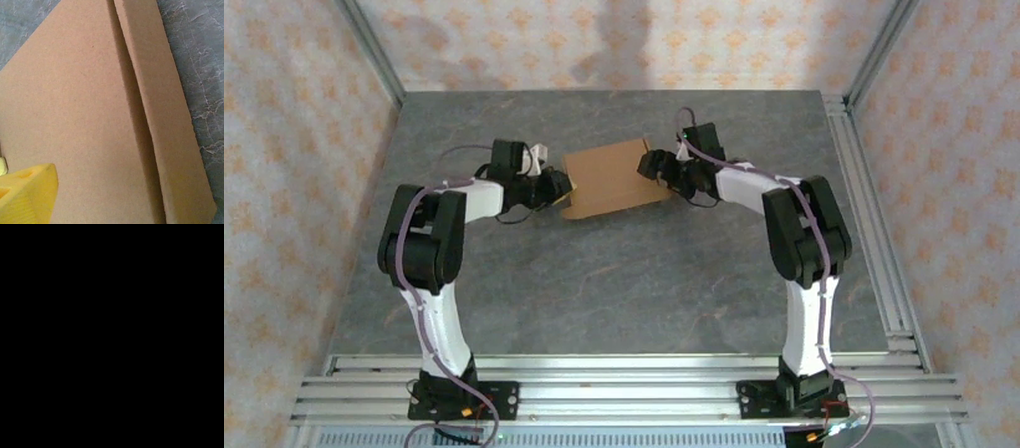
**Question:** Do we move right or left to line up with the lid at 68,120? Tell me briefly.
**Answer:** The lid at 68,120? left.

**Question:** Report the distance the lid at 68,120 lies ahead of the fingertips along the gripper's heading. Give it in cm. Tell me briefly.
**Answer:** Looks like 4.2 cm.

